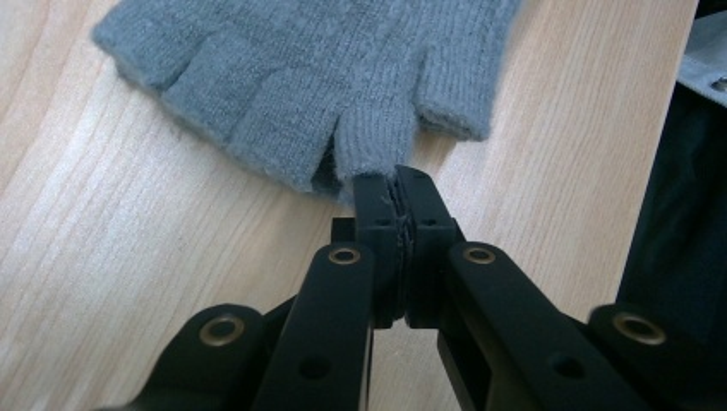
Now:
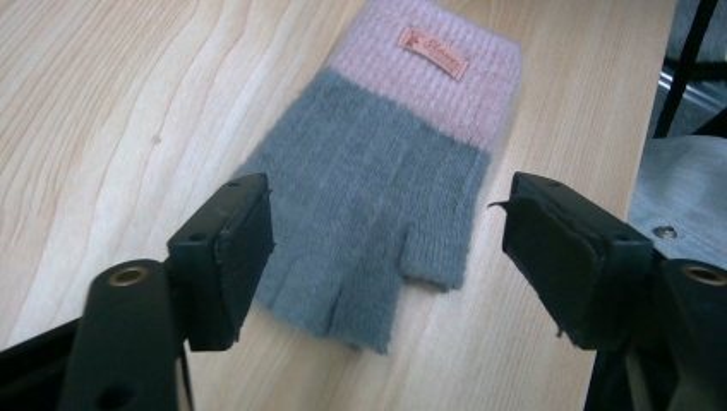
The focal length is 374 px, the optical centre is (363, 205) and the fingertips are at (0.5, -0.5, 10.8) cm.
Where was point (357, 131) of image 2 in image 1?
out of view
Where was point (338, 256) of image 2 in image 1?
[333, 72]
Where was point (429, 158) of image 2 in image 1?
out of view
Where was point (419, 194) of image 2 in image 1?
[442, 9]
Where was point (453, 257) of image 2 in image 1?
[479, 99]
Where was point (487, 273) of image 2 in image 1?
[510, 125]
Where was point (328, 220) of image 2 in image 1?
[321, 17]
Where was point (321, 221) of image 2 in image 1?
[310, 18]
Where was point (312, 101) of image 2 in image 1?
out of view
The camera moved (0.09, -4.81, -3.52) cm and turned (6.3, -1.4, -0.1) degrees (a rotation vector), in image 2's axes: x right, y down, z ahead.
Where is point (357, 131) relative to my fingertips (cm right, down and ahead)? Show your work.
In image 1: out of view, so can't triangulate
Estimated depth ≈ 18.0 cm
Right of the camera = (x - centre x) · depth / focal length = (357 - 363) · 18.0 / 374 = -0.3 cm
Down from the camera = (y - centre y) · depth / focal length = (131 - 205) · 18.0 / 374 = -3.6 cm
From the fingertips = (right, down, depth) - fingertips = (-0.3, -3.6, 18.0) - (0.5, -0.5, 10.8) = (-0.8, -3.1, 7.2) cm
If I closed now, would that point be between the fingertips? no
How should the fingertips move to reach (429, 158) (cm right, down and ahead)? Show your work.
In image 1: out of view, so can't triangulate
Estimated depth ≈ 18.2 cm
Right of the camera = (x - centre x) · depth / focal length = (429 - 363) · 18.2 / 374 = 3.2 cm
Down from the camera = (y - centre y) · depth / focal length = (158 - 205) · 18.2 / 374 = -2.3 cm
From the fingertips = (right, down, depth) - fingertips = (3.2, -2.3, 18.2) - (0.5, -0.5, 10.8) = (2.7, -1.8, 7.4) cm
If I closed now, would that point be between the fingertips? no
